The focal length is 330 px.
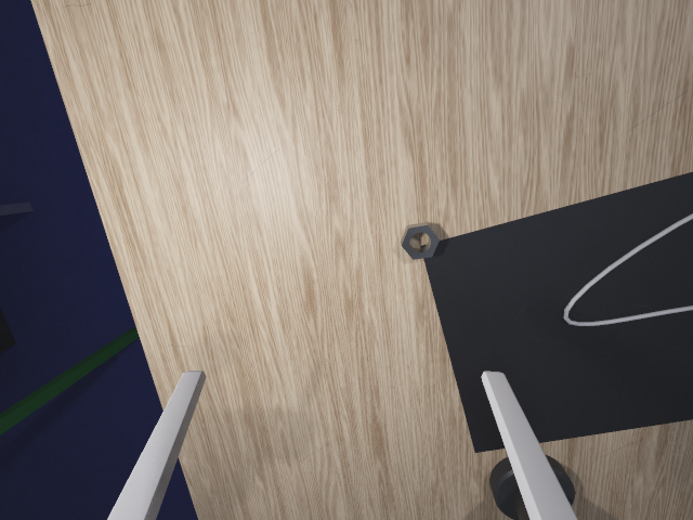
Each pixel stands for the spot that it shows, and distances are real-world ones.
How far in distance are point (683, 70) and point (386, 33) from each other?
0.820 feet

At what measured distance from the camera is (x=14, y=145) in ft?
4.146

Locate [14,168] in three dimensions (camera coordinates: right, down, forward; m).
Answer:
(-1.287, -0.355, 1.290)

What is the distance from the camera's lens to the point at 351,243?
0.348 m

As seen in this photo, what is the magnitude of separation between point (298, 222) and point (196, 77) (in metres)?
0.168

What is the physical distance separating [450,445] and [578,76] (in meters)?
0.408

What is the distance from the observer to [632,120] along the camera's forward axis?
29.0 centimetres

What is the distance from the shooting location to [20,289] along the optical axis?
1.444m

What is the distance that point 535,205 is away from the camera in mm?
318

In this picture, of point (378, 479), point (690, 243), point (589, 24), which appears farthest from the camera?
point (378, 479)

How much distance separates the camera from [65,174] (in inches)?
50.17

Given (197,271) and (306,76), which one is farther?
(197,271)

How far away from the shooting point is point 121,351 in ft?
4.846

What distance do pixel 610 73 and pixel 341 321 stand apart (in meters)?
0.336

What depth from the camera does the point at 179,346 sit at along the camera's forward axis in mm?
407

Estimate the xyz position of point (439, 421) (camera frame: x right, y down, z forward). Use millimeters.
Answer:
(111, 193, 397)
